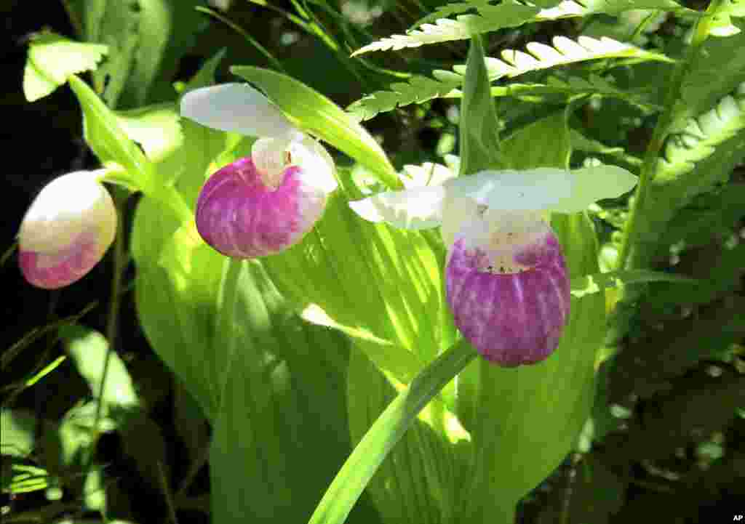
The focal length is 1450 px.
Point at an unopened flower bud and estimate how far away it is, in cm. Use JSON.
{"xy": [65, 230], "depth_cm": 42.1}
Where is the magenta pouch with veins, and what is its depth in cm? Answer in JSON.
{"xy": [503, 250], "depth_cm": 35.2}
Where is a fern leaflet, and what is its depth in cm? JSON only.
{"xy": [508, 70], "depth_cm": 33.6}
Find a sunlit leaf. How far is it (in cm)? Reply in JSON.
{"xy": [321, 119], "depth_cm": 36.6}
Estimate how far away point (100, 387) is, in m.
0.47
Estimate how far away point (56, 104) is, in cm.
57.9
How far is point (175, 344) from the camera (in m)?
0.47
